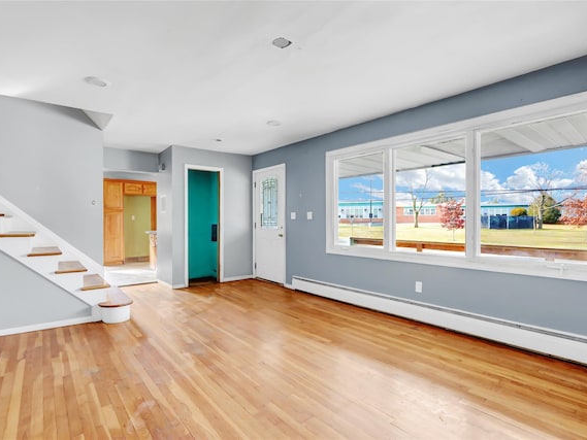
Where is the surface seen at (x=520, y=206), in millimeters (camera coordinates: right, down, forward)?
(2140, -126, 3036)

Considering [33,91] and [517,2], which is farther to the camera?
[33,91]

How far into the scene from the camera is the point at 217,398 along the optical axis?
2.13m

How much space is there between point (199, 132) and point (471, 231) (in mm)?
3788

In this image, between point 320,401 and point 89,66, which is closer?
point 320,401

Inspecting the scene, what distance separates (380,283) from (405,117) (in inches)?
81.2

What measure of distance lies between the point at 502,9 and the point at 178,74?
2.47 metres

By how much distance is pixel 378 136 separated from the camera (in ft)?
13.5

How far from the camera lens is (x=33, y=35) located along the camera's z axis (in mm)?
2200

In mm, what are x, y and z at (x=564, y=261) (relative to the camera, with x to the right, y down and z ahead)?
(2304, 351, 2736)

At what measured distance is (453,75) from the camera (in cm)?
290

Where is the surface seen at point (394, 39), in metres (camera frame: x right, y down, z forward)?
(0.72, -1.29, 2.30)

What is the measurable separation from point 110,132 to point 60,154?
1062 mm

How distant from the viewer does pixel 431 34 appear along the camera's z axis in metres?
2.24

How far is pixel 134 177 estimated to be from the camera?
7858 mm

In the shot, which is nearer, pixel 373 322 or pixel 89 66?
pixel 89 66

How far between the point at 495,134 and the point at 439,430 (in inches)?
106

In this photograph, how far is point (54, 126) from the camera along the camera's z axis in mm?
3721

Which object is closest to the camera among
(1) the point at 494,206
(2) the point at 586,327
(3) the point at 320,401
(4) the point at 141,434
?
(4) the point at 141,434

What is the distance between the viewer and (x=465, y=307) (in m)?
3.28

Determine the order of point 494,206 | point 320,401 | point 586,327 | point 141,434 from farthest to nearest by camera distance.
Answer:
point 494,206, point 586,327, point 320,401, point 141,434

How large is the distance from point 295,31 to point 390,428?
8.42 ft

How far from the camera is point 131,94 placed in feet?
10.7
